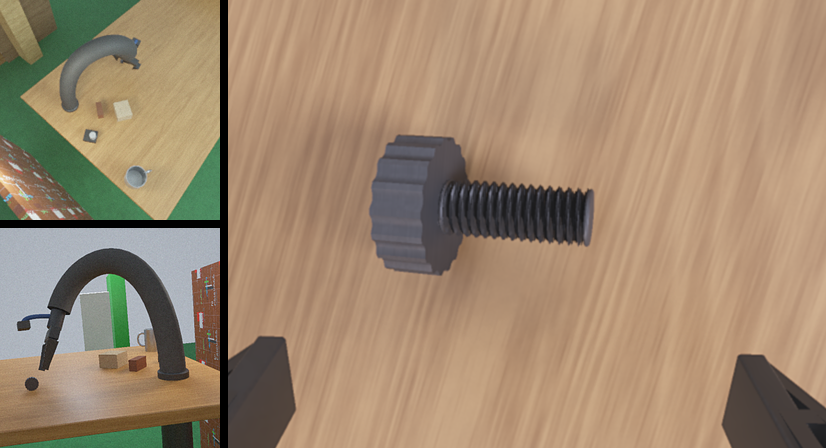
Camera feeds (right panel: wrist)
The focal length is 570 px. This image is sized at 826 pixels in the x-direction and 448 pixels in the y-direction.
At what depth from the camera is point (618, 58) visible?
6.53 inches

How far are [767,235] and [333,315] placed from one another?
13.6cm

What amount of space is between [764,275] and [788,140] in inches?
1.51

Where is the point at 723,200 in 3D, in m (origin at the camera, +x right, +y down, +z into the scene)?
(0.056, -0.007, 0.161)

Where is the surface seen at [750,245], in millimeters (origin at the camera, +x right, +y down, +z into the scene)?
(63, 6, 159)

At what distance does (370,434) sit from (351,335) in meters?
0.032

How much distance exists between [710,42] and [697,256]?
2.39 inches

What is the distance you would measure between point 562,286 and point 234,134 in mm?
122

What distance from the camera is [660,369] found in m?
0.165

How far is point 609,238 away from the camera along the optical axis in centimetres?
16.7

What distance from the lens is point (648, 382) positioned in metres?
0.166

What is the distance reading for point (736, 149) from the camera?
16.0cm

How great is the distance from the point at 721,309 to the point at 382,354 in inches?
4.14

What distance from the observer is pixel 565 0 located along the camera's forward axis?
169 millimetres

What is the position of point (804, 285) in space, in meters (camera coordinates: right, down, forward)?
(0.077, 0.017, 0.157)

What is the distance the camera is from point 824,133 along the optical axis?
0.155 metres

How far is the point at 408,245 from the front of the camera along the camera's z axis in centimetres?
14.3

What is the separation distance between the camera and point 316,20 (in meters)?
0.185
